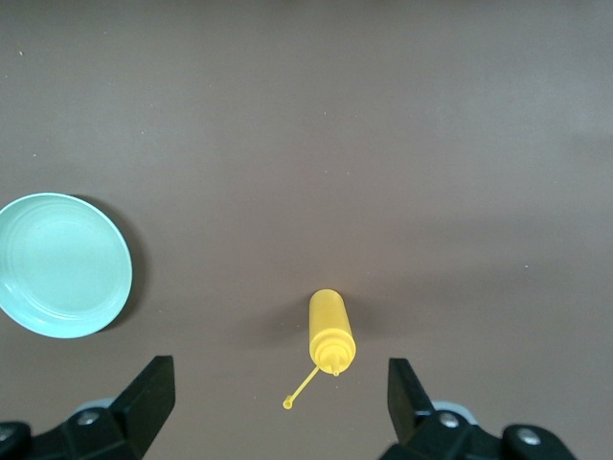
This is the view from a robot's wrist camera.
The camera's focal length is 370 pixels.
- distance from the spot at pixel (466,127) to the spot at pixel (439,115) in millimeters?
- Around 40 millimetres
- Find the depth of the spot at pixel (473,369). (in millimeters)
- Around 532 millimetres
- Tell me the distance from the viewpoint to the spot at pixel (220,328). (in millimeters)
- Around 525 millimetres
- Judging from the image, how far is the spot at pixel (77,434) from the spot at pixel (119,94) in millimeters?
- Around 473 millimetres
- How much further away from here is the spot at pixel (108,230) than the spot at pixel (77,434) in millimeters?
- Around 389 millimetres
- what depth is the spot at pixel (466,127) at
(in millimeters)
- Around 474 millimetres
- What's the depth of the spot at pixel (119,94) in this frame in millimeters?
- Around 470 millimetres
